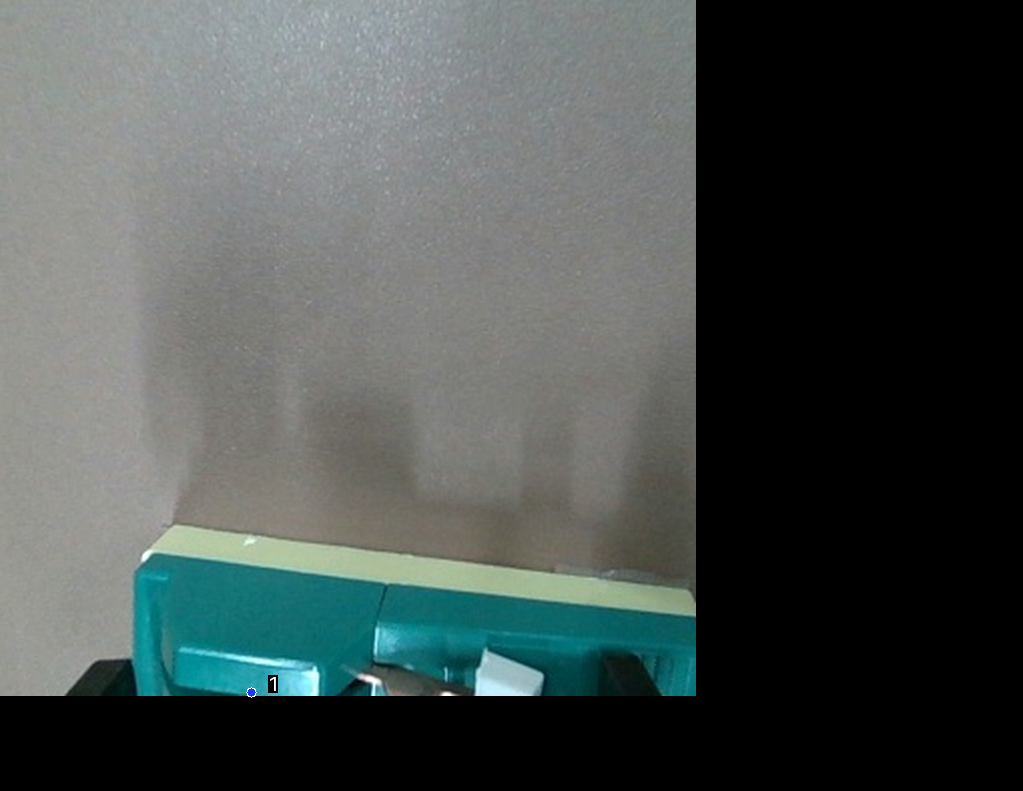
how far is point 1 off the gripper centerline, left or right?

0.018 metres to the left

